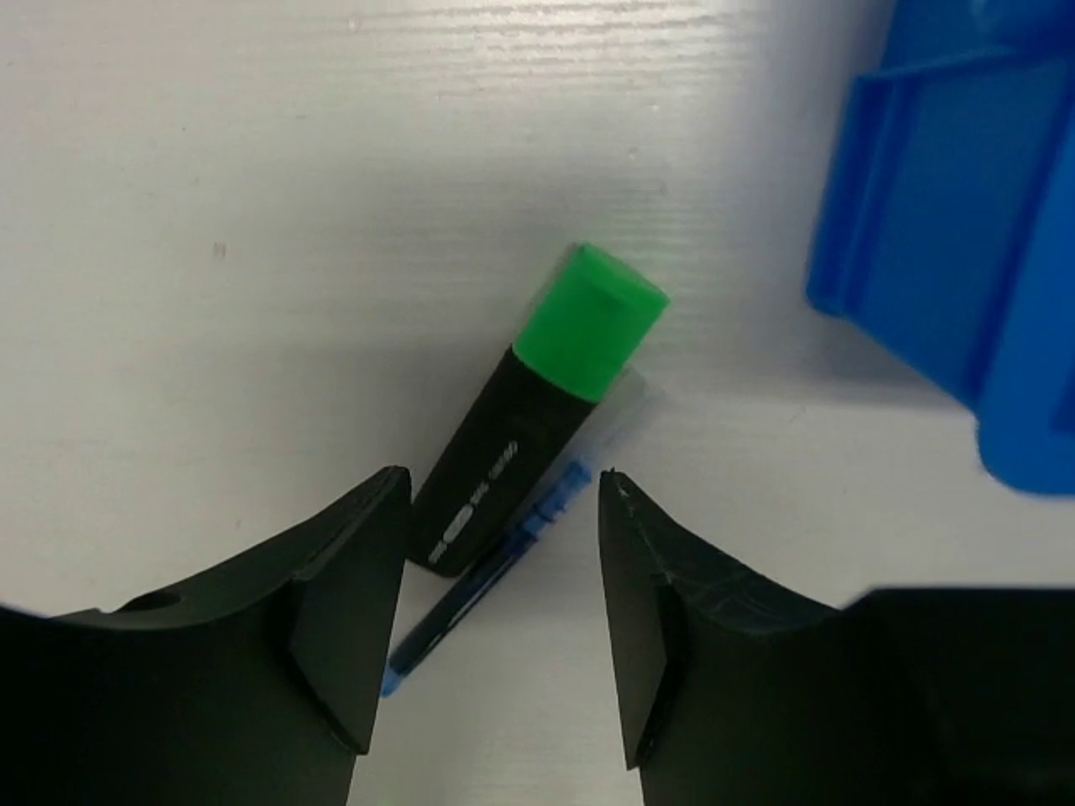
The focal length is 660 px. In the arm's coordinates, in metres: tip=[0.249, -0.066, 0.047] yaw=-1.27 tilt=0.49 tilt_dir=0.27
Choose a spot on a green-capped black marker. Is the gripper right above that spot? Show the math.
Green-capped black marker: pixel (541, 383)
Spot straight below the gripper: (503, 433)
Gap right in the image ≈ 0.010 m
Gap up in the image ≈ 0.014 m
Image right, in the arm's axes = (cos(yaw), sin(yaw)) = (cos(-1.27), sin(-1.27)) = (0.296, -0.955)
Image up, in the arm's axes = (-sin(yaw), cos(yaw)) = (0.955, 0.296)
Move = gap right × image right + gap up × image up = 0.010 × (0.296, -0.955) + 0.014 × (0.955, 0.296) = (0.016, -0.005) m
New position = tip + move = (0.249, -0.066) + (0.016, -0.005) = (0.265, -0.071) m
Distance to move = √(0.016² + (-0.005)²) = 0.017 m
Lined up (within 0.02 m)? 0.017 < 0.02, so yes
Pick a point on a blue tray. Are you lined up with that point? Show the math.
Blue tray: pixel (958, 252)
Spot straight below the gripper: (503, 433)
Gap right in the image ≈ 0.078 m
Gap up in the image ≈ 0.054 m
Image right, in the arm's axes = (cos(yaw), sin(yaw)) = (cos(-1.27), sin(-1.27)) = (0.296, -0.955)
Image up, in the arm's axes = (-sin(yaw), cos(yaw)) = (0.955, 0.296)
Move = gap right × image right + gap up × image up = 0.078 × (0.296, -0.955) + 0.054 × (0.955, 0.296) = (0.075, -0.059) m
New position = tip + move = (0.249, -0.066) + (0.075, -0.059) = (0.324, -0.125) m
Distance to move = √(0.075² + (-0.059)²) = 0.095 m
Lined up (within 0.02 m)? 0.095 ≥ 0.02, so no
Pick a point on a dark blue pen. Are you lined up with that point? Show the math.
Dark blue pen: pixel (489, 580)
Spot straight below the gripper: (503, 433)
Gap right in the image ≈ -0.006 m
Gap up in the image ≈ -0.056 m
Image right, in the arm's axes = (cos(yaw), sin(yaw)) = (cos(-1.27), sin(-1.27)) = (0.296, -0.955)
Image up, in the arm's axes = (-sin(yaw), cos(yaw)) = (0.955, 0.296)
Move = gap right × image right + gap up × image up = -0.006 × (0.296, -0.955) + (-0.056) × (0.955, 0.296) = (-0.055, -0.011) m
New position = tip + move = (0.249, -0.066) + (-0.055, -0.011) = (0.194, -0.077) m
Distance to move = √((-0.055)² + (-0.011)²) = 0.056 m
Lined up (within 0.02 m)? 0.056 ≥ 0.02, so no
